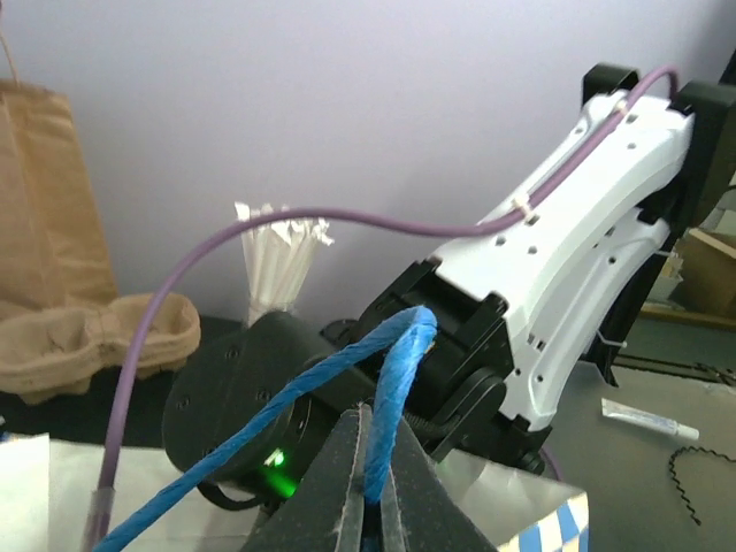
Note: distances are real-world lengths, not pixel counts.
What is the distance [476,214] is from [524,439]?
35.1 centimetres

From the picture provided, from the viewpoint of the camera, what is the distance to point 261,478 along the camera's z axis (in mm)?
157

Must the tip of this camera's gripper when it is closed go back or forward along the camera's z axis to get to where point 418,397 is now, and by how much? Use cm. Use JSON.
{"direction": "forward", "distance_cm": 13.2}

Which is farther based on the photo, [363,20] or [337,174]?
[337,174]

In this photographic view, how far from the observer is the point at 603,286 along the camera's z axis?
1.139 ft

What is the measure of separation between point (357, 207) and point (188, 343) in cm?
28.7

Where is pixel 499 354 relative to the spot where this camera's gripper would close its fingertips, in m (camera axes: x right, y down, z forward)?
(0.067, 0.006, 0.137)

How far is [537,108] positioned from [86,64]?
57.8 centimetres

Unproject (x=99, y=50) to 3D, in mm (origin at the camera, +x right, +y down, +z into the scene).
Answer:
(-341, -288, 561)

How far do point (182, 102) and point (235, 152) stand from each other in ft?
0.29

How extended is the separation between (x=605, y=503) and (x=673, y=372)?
354mm

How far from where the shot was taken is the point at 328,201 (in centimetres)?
63.9

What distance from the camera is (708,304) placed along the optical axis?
2.39 meters

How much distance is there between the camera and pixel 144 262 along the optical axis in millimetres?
705

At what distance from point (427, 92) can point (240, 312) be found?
44.1 centimetres

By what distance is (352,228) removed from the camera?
2.165ft

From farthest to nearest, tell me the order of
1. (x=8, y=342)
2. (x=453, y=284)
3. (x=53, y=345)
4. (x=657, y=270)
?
(x=657, y=270) > (x=53, y=345) > (x=8, y=342) > (x=453, y=284)

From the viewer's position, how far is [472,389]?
0.22 meters

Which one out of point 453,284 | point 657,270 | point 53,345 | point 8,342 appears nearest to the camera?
point 453,284

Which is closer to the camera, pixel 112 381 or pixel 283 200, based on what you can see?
pixel 112 381

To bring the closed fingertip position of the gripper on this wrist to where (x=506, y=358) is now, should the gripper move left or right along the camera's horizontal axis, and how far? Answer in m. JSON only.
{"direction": "right", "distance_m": 0.072}

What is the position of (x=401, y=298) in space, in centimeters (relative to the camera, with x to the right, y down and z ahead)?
(1.8, 1.1, 25.0)

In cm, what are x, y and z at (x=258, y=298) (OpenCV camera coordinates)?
(-13.0, 2.3, 52.5)

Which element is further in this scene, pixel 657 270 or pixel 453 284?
pixel 657 270

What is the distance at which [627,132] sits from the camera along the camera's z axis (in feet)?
0.90

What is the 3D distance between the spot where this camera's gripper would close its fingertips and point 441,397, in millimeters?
128

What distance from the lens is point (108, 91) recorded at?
22.99 inches
